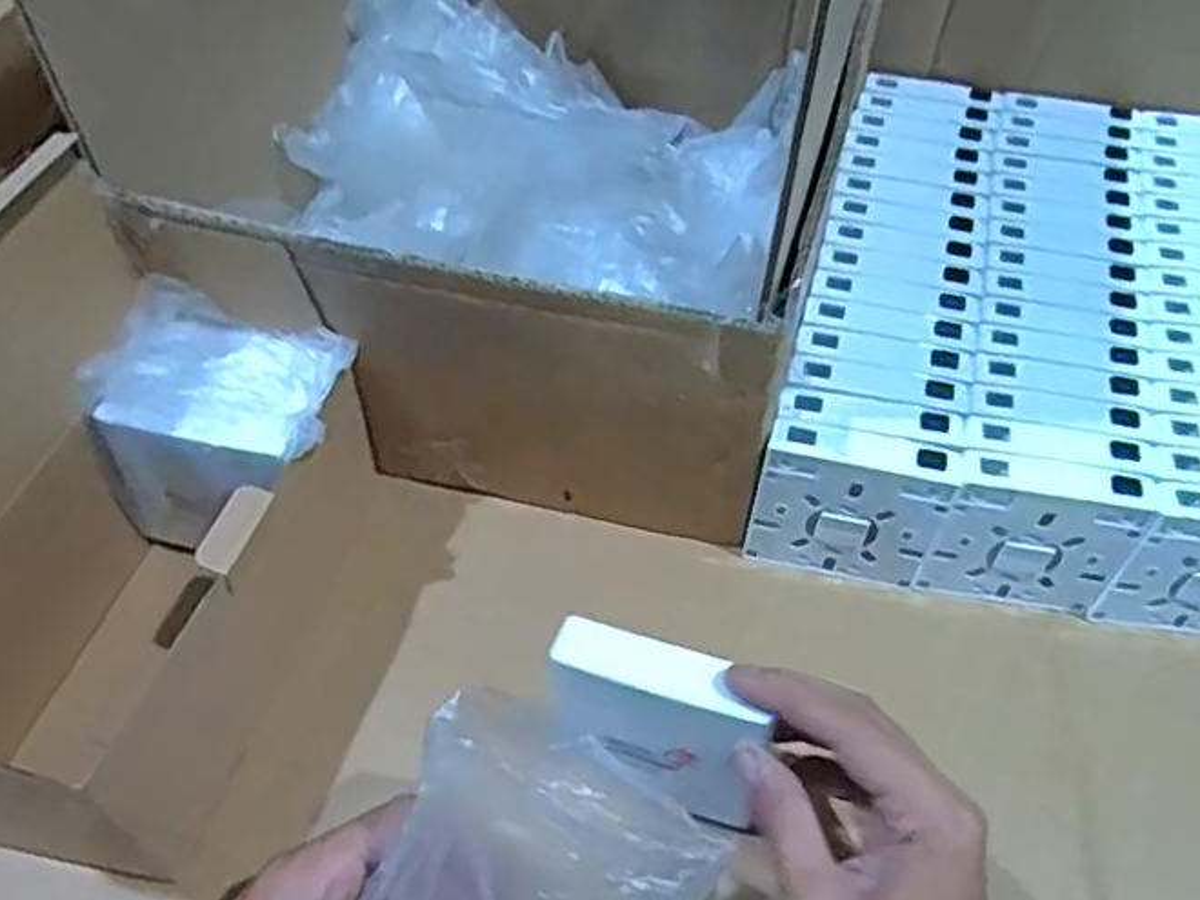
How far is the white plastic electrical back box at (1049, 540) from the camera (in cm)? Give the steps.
Edges: (913, 586), (1155, 515)
Physical size ≈ 11.9 cm
Apparent size = √((1155 - 913)² + (586 - 515)²) = 252 px
Focal length ≈ 1010 px
Depth = focal length × physical size / apparent size = 1010 × 11.9 / 252 = 47.7 cm
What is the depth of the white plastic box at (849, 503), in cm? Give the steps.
Edges: (756, 488), (938, 534)
Physical size ≈ 8.9 cm
Apparent size = √((938 - 756)² + (534 - 488)²) = 188 px
Depth = focal length × physical size / apparent size = 1010 × 8.9 / 188 = 47.8 cm
